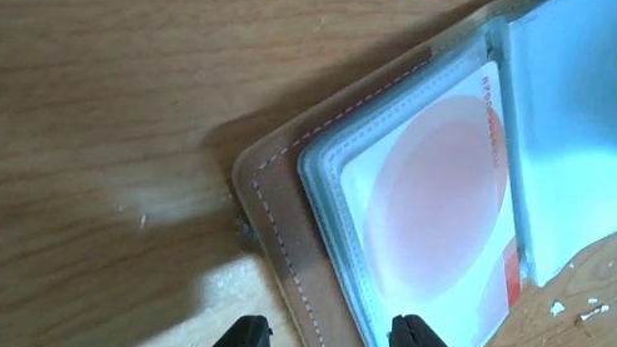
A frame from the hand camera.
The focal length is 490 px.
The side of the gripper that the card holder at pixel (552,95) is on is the right.
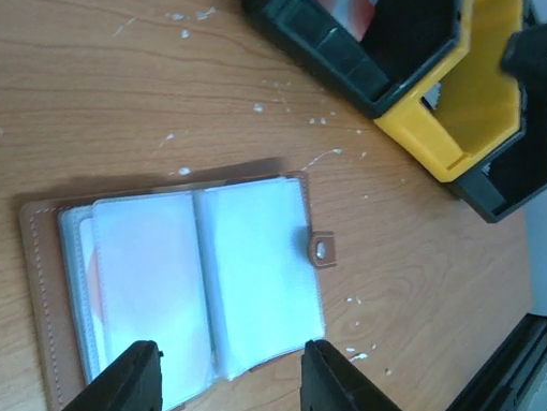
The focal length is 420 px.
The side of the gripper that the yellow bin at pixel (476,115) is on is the right.
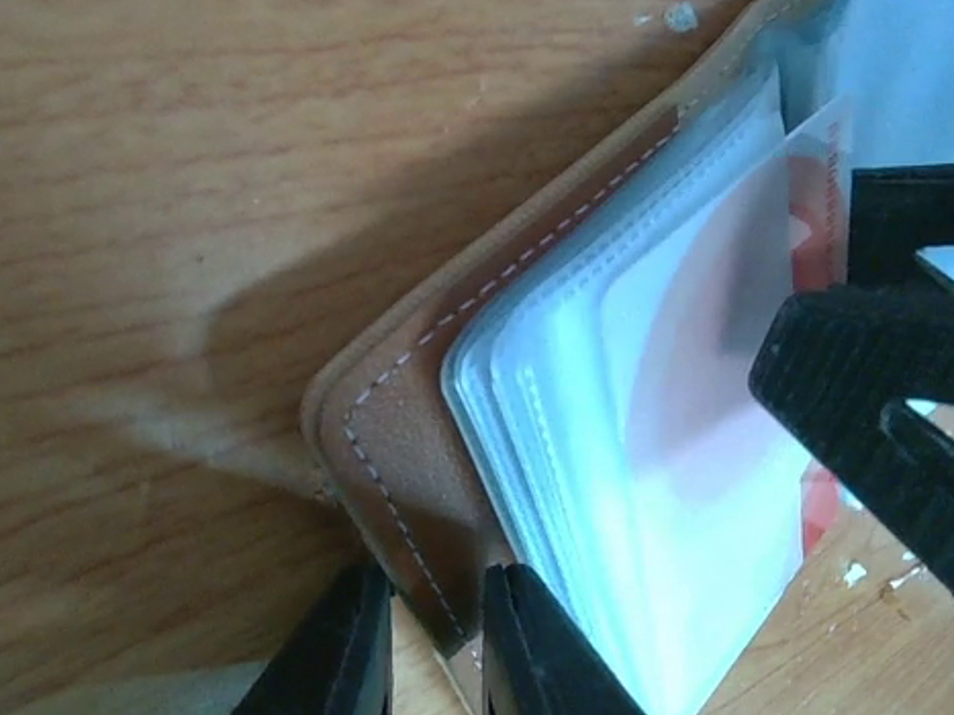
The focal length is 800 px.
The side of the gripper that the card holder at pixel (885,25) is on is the right.
